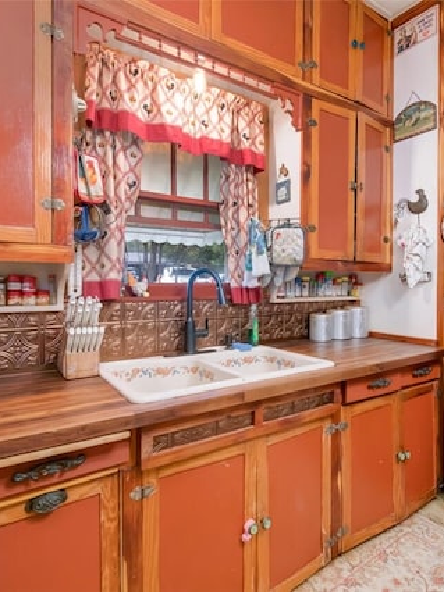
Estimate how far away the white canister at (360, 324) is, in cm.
242.8
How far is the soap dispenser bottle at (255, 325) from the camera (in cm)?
207.6
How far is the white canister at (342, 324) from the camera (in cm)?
235.9
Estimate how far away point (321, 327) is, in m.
2.291
